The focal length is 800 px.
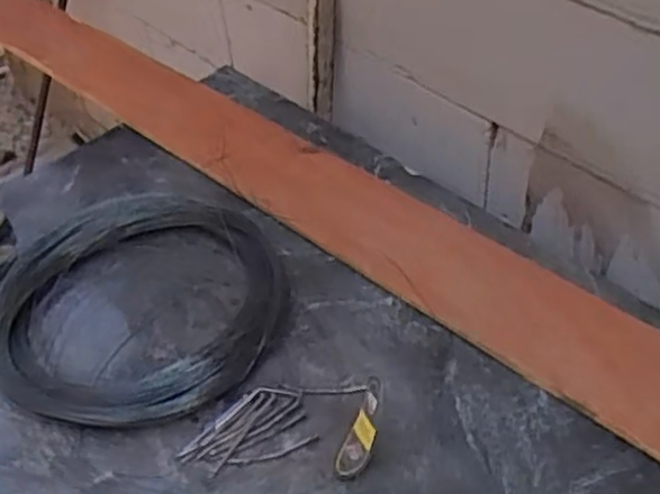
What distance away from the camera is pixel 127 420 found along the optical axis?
71.7 centimetres

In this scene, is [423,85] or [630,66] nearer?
[630,66]

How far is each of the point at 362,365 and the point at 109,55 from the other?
23.80 inches

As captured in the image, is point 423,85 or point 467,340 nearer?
point 467,340

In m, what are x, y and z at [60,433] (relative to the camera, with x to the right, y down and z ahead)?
(-0.249, 0.173, 0.745)

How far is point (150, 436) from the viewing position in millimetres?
729

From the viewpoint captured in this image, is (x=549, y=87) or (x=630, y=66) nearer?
(x=630, y=66)

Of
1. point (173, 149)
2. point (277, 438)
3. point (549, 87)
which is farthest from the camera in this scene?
point (173, 149)

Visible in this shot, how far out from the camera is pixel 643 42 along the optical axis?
2.556ft

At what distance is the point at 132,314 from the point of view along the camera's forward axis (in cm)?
84.7

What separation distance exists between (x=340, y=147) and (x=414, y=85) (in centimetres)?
15.2

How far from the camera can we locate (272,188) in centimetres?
92.1

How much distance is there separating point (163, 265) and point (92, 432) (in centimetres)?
21.7

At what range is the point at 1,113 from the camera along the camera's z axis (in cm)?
222.9

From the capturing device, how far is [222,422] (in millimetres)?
737

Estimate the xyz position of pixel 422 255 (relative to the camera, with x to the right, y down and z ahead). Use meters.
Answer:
(0.099, 0.009, 0.856)

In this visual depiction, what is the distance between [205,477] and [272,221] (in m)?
0.31

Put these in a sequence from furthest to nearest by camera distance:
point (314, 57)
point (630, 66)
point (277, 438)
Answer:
1. point (314, 57)
2. point (630, 66)
3. point (277, 438)

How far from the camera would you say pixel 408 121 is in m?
1.12

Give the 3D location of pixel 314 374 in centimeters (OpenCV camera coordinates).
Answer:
(-1.5, 12.2, 76.6)

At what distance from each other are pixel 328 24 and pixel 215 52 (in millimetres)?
376

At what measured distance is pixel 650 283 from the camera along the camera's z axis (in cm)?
92.5

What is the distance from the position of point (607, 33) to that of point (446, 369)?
1.251 feet
